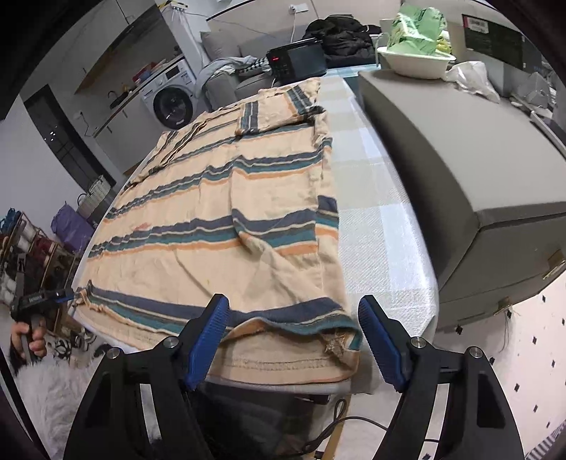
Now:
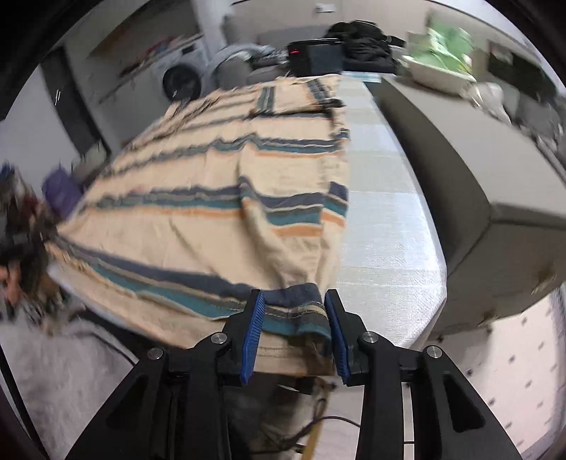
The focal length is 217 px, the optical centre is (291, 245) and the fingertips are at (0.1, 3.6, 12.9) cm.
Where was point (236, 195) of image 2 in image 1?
[232, 223]
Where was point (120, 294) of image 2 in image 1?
[141, 331]
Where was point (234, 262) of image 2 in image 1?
[242, 291]
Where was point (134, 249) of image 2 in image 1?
[148, 288]
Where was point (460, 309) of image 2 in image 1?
[472, 303]
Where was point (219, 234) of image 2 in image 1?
[223, 265]
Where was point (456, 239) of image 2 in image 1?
[449, 247]
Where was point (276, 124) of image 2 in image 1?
[261, 142]
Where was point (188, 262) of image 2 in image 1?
[200, 297]
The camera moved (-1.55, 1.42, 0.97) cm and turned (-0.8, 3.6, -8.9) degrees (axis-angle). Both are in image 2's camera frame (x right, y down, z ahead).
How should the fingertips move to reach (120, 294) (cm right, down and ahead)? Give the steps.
In image 1: (141, 331)
Lens distortion: too large to triangulate
Depth ≈ 15.4 cm
Right of the camera ≈ -16.2 cm
Down from the camera ≈ 4.7 cm
Offset = (right, down, depth) - fingertips = (-16.2, 4.7, 15.4) - (0.1, 3.6, 12.9) = (-16.3, 1.1, 2.5) cm
If I closed now, would that point be between the fingertips? no
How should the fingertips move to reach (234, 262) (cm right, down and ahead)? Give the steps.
In image 1: (242, 291)
Lens distortion: small
Corrected for the turn = (242, 291) rotated by (0.8, -3.6, 8.9) degrees = (221, 279)
Parallax in y = 279 - 262 = 17 px
Pixels from centre = 279 - 245 = 34 px
Depth = (focal length * move down - pixels from centre * move ahead) / parallax = (217 * 1.42 - 34 * 0.97) / 17 = (308.14 - 32.98) / 17 = 275.16 / 17 = 16.2 cm
Right of the camera = (x - centre x) * depth / focal length = (234 - 291) * 16.2 / 217 = -4.3 cm
Down from the camera = (y - centre y) * depth / focal length = (262 - 245) * 16.2 / 217 = 1.3 cm
Offset = (right, down, depth) - fingertips = (-4.3, 1.3, 16.2) - (0.1, 3.6, 12.9) = (-4.4, -2.3, 3.3) cm
If I closed now, would that point be between the fingertips? no
